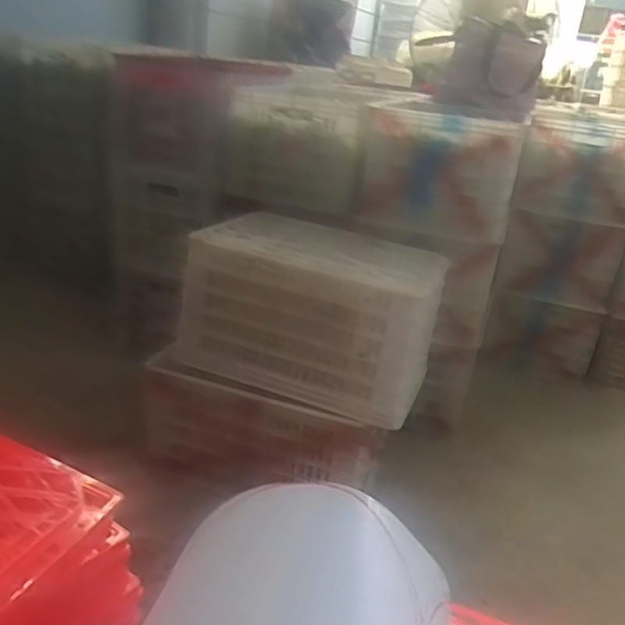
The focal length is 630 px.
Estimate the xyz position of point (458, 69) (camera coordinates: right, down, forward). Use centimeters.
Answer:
(50.0, -82.7, 213.9)

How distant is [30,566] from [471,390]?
1.84 meters

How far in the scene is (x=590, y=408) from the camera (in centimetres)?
235.2

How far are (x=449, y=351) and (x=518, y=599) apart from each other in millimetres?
882

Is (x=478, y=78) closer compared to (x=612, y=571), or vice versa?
(x=612, y=571)

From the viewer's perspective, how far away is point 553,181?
2.25 meters

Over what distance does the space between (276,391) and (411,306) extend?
376mm

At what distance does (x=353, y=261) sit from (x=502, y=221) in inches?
26.64

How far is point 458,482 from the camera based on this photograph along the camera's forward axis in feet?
5.83

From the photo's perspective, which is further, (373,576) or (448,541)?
(448,541)

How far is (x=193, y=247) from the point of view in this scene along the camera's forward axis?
4.612 feet

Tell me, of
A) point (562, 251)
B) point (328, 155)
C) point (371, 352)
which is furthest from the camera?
point (562, 251)

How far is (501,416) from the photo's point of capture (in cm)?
211.5

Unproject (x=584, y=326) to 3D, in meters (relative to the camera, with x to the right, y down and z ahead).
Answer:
(1.028, 0.055, 2.369)

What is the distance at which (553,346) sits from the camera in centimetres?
238.3

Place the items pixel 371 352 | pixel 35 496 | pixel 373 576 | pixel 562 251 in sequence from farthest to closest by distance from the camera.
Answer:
1. pixel 562 251
2. pixel 371 352
3. pixel 35 496
4. pixel 373 576

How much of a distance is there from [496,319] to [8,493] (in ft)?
7.08

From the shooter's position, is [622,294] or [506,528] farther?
[622,294]

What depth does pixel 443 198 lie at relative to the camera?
180.0 centimetres

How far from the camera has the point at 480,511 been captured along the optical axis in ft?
5.54

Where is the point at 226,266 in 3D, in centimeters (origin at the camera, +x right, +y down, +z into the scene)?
(-19.8, -10.7, 143.9)

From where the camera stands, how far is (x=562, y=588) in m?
1.41

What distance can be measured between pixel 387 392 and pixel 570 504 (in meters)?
0.87
